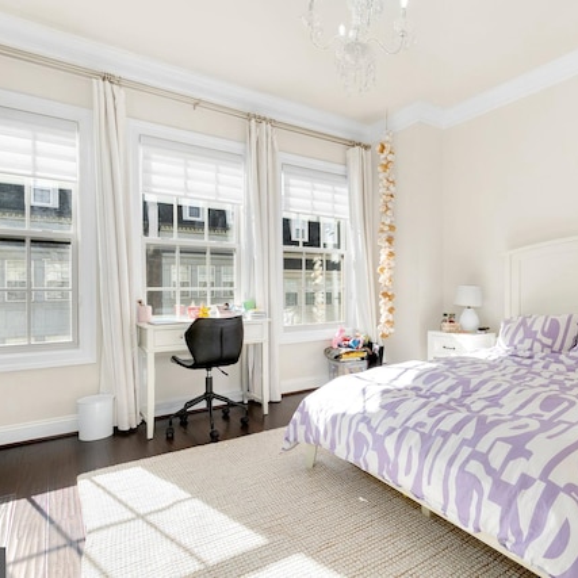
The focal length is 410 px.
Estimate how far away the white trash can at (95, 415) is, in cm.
307.4
